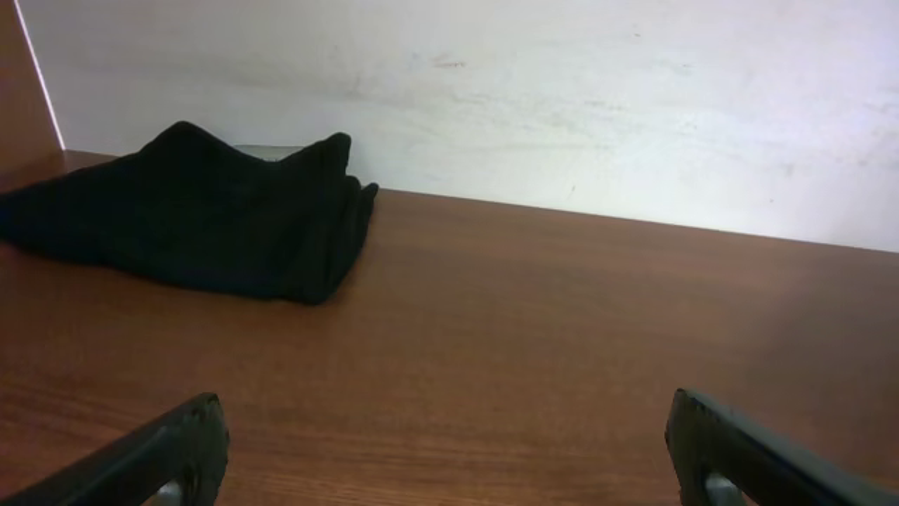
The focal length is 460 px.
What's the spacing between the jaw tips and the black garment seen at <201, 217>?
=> 44.3 centimeters
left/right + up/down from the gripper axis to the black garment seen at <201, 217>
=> left 25.1 centimeters, then down 9.4 centimeters
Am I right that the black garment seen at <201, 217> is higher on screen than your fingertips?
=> yes
